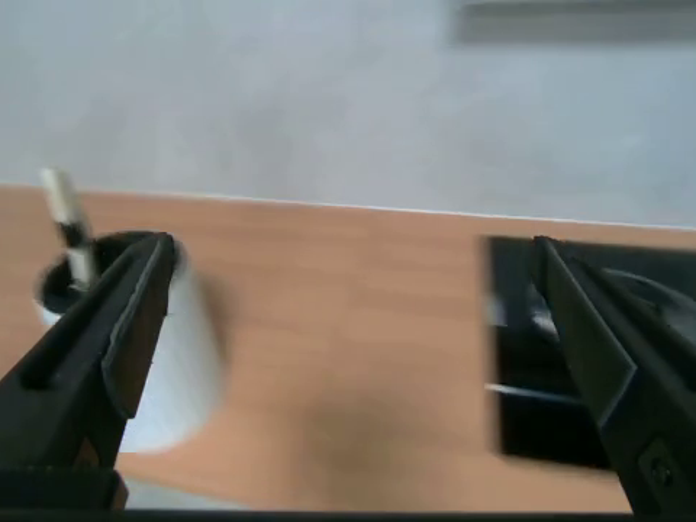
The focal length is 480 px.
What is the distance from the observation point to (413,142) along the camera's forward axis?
32.67 inches

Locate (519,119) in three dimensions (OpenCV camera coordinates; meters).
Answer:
(0.275, -0.228, 0.775)

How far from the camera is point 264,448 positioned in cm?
51.1

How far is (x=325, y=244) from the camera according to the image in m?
0.83

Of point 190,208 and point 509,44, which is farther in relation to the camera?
point 190,208

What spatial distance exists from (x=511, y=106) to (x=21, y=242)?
92.0cm

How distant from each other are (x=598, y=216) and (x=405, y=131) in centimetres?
37.4

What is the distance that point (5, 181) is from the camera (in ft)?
3.50

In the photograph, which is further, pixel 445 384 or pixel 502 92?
pixel 502 92

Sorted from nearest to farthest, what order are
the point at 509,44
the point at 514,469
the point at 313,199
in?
the point at 514,469 < the point at 509,44 < the point at 313,199

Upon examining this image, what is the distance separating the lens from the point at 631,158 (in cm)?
78.6

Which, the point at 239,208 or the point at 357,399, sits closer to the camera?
the point at 357,399

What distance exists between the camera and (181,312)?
465 mm

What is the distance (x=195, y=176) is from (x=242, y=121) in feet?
0.57

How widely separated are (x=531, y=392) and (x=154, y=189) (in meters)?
0.83

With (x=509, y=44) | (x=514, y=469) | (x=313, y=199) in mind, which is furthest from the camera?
(x=313, y=199)

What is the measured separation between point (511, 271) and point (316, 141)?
1.330 feet

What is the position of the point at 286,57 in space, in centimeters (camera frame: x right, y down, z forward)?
(-10.4, -34.0, 78.1)

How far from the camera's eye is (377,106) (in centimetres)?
80.3

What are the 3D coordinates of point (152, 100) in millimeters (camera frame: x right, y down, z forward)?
(-371, -305, 872)

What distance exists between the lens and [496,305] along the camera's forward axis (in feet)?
2.28

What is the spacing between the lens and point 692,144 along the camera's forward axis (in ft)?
2.49

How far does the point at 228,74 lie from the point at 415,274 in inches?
18.73
